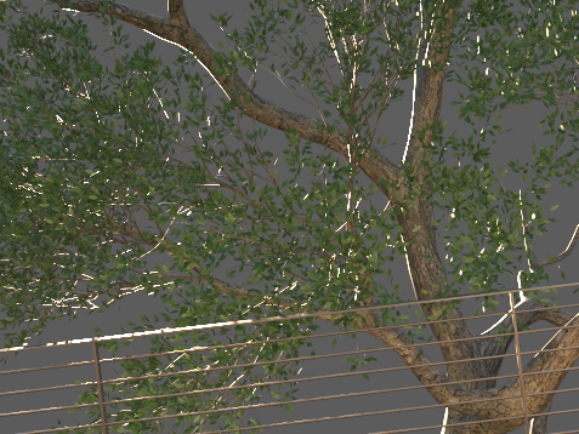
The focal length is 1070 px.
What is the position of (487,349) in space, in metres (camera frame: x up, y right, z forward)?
(-1.54, 2.28, 12.32)

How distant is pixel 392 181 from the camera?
12272 millimetres

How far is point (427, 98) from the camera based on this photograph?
1216 centimetres

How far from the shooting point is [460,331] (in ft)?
40.2

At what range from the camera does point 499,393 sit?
11.0m

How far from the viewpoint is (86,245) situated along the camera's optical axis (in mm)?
9668

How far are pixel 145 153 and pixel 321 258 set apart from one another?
1593 mm

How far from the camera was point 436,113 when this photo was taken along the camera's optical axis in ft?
40.1

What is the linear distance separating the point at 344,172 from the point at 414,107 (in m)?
5.14

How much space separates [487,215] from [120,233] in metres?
4.13

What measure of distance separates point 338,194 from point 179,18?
4467mm

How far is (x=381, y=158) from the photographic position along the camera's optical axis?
1223 cm

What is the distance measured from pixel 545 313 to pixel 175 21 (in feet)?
18.9

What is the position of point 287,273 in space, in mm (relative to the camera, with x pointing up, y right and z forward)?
(-386, -11, 7459)

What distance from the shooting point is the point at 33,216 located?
30.4ft

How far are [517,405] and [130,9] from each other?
577 cm

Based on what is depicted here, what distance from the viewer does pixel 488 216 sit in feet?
23.3

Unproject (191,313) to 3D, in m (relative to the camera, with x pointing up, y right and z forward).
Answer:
(-0.66, -0.67, 7.56)
